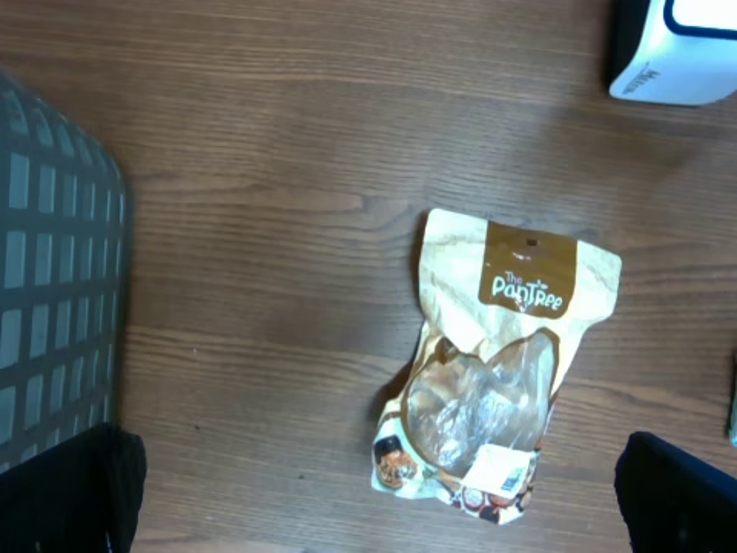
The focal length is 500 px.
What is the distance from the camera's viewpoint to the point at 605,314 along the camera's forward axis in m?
0.371

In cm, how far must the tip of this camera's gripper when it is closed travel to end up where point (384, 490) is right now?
29.3

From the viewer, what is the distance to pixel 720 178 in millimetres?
392

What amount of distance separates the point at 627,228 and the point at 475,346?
15.8cm

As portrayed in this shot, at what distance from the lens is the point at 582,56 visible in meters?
0.390

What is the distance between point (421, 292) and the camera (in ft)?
1.217

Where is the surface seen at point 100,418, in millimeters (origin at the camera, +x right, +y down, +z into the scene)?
(-188, 100, 349)

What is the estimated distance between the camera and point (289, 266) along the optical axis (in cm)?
39.4

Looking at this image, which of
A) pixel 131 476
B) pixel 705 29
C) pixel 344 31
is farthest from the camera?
pixel 344 31

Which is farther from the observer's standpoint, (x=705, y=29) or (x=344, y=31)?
(x=344, y=31)

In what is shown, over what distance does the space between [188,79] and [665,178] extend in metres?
0.386

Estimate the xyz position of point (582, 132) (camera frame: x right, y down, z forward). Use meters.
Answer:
(0.169, -0.114, 0.391)

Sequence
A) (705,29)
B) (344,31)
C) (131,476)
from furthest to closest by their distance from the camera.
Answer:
(344,31) > (705,29) > (131,476)

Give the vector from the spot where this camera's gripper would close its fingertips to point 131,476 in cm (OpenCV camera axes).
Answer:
(-4.7, 0.6, 0.4)

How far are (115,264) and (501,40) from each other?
33.5 cm

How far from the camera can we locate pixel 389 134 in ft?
1.286

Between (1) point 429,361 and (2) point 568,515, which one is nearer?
(1) point 429,361

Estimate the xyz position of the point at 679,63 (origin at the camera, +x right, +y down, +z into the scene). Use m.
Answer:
(0.211, -0.144, 0.334)

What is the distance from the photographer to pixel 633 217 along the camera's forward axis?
0.393 metres

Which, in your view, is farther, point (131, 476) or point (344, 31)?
point (344, 31)

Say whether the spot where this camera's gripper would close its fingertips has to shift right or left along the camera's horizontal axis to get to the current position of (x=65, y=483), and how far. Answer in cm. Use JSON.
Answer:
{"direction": "left", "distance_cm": 4.7}

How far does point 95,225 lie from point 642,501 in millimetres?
322

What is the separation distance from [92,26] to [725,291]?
54.4 centimetres

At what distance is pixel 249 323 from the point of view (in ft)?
1.298

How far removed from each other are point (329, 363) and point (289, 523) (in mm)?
134

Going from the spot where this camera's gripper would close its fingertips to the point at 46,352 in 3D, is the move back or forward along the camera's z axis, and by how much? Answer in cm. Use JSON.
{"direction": "forward", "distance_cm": 16.9}

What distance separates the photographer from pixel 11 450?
24.0 centimetres
